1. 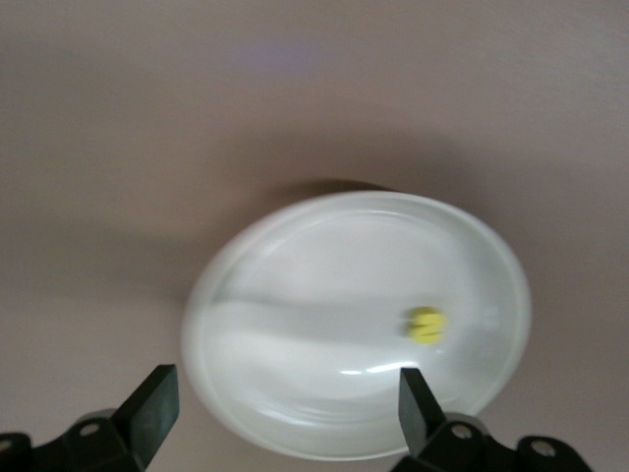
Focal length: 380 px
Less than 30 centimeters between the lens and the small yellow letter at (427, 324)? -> Yes.
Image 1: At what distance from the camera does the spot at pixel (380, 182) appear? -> About 20.8 centimeters.
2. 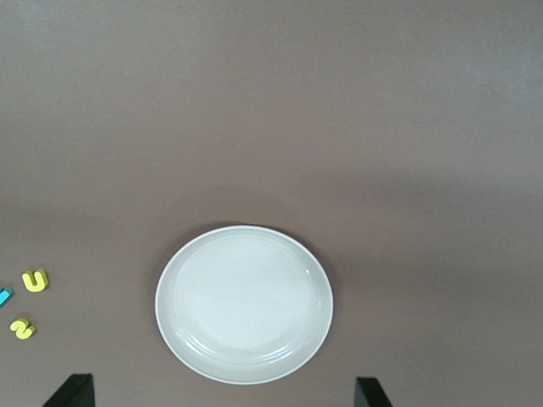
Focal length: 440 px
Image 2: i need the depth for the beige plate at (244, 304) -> About 50.8 centimeters.
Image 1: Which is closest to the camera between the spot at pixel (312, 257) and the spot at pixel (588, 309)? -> The spot at pixel (312, 257).
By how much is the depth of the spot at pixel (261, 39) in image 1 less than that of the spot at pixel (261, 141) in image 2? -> 29.0 centimeters.
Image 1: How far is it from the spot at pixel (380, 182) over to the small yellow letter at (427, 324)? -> About 9.7 centimeters.
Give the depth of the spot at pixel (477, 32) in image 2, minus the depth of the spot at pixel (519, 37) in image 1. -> 26.3 centimeters.
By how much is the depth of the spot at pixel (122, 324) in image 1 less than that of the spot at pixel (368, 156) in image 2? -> 23.4 centimeters.
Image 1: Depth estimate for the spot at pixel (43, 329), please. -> About 23.6 centimeters.
